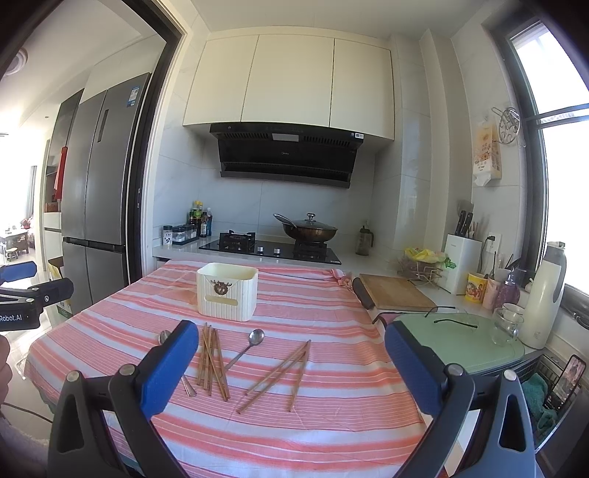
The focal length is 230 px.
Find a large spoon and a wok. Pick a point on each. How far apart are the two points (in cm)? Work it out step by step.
Large spoon: at (191, 392), depth ~ 30.9 cm
Wok: at (309, 229), depth ~ 116.1 cm
Gap in the image plane ~ 45.2 cm
Depth gap = 116.1 - 30.9 = 85.2 cm
Total distance = sqrt(gap in the image plane**2 + depth gap**2) = sqrt(45.2**2 + 85.2**2) = 96.4 cm
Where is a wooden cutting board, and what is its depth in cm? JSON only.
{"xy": [389, 292], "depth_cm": 69.9}
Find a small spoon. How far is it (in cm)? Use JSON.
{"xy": [256, 336], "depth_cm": 50.3}
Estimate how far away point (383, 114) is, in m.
1.034
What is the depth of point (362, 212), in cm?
151.3
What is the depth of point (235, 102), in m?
1.058
